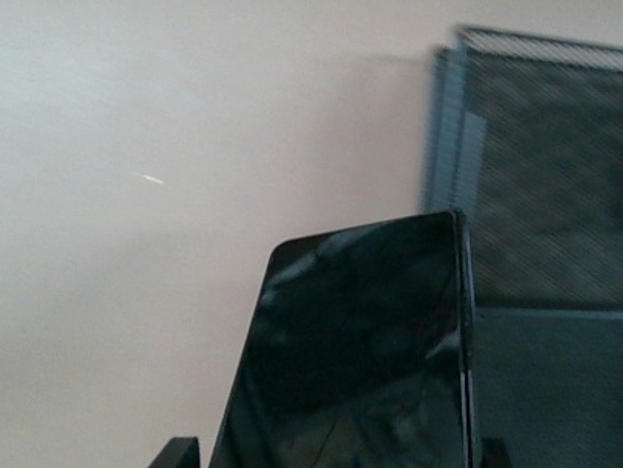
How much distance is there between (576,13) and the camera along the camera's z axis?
381 millimetres

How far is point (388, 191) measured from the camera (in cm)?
39.4

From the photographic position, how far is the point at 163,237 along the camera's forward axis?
0.396 metres

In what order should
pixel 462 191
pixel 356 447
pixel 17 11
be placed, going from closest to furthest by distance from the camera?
1. pixel 356 447
2. pixel 462 191
3. pixel 17 11

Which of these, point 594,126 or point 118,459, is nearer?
point 594,126

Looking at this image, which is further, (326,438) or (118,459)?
(118,459)

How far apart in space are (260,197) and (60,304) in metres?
0.146

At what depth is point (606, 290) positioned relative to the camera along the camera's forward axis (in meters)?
0.403

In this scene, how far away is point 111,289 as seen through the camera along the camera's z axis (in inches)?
15.74

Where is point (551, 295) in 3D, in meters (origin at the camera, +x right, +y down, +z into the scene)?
(0.169, 0.043, 0.402)

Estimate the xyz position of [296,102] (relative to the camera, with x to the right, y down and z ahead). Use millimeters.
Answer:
(-9, -85, 387)

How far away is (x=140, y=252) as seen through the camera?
1.303 ft

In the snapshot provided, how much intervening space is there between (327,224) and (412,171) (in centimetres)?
6.7

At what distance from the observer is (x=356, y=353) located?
0.174m

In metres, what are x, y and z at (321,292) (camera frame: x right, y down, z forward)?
(0.004, 0.020, 0.203)

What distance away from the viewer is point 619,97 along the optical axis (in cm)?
38.5

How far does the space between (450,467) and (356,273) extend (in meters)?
0.080

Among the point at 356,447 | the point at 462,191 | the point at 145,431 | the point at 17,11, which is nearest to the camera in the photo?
the point at 356,447

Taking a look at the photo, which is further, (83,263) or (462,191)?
(83,263)

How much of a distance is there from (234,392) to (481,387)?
0.182 m

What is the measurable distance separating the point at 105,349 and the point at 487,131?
0.952 feet

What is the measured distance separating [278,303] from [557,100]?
27.6cm

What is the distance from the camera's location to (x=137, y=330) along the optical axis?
40.3 centimetres
